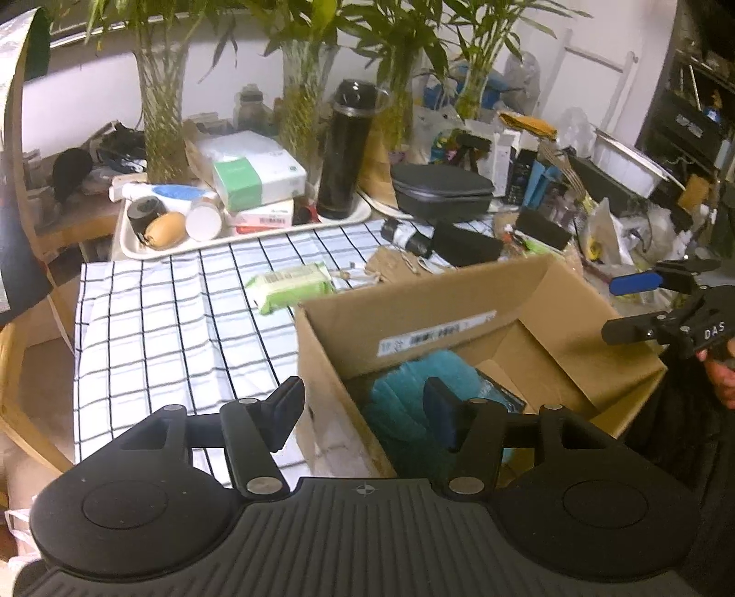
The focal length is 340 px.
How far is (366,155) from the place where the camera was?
57.8 centimetres

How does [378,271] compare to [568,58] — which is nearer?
[378,271]

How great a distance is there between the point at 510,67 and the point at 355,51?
108.0cm

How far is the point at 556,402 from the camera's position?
31.8 cm

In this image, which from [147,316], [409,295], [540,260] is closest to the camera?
[409,295]

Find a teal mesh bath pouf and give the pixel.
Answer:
[414,391]

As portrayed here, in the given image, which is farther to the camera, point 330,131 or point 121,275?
point 330,131

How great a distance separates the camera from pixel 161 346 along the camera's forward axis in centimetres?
33.0

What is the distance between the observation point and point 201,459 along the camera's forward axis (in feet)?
0.844

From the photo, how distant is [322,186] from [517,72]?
1.235 m

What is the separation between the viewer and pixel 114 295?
359 mm

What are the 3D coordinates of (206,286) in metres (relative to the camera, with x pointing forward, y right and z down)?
(0.408, -0.207, -0.024)

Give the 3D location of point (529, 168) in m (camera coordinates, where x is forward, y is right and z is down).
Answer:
(0.699, 0.392, -0.328)

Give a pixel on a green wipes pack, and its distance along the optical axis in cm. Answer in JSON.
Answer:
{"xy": [290, 285], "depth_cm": 41.2}

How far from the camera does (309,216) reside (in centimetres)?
53.8

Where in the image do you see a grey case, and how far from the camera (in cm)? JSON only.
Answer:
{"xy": [441, 193], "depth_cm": 56.8}

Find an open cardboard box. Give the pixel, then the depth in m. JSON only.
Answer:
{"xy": [414, 303], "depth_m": 0.237}

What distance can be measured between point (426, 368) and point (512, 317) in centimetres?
13.4

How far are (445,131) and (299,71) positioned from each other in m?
0.385

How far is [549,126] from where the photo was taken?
82.3 cm

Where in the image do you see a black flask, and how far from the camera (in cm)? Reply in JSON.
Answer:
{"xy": [345, 152], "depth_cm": 49.8}

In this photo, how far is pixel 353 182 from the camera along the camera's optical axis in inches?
21.55
